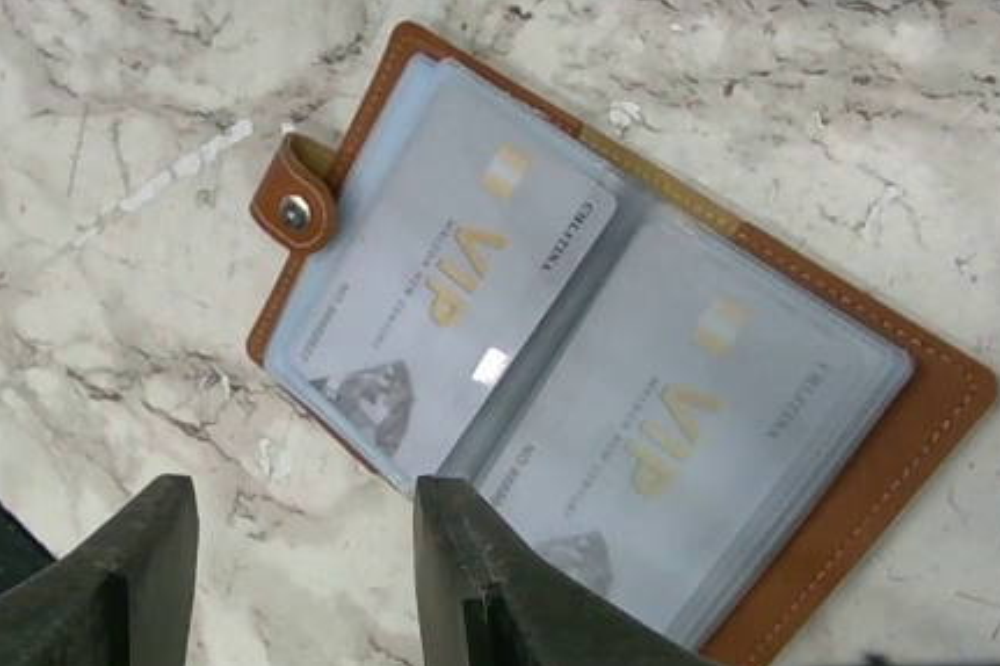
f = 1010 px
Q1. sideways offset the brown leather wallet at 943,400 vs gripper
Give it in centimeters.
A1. Right by 11.9 cm.

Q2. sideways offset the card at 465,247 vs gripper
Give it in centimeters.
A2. Right by 3.5 cm.

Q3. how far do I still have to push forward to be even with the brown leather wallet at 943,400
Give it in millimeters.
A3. About 34 mm.

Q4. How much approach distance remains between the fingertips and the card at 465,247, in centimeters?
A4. About 9.5 cm.

